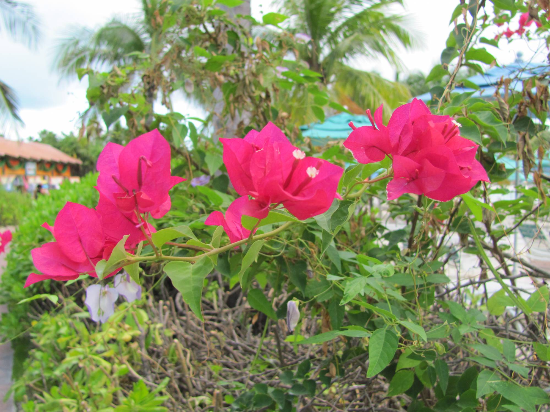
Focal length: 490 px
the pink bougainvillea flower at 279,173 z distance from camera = 0.273 metres
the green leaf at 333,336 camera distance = 0.400 metres
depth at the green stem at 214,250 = 0.288 metres
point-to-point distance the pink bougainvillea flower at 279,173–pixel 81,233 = 0.124 metres
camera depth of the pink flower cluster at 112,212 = 0.292 metres
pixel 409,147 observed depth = 0.305 metres
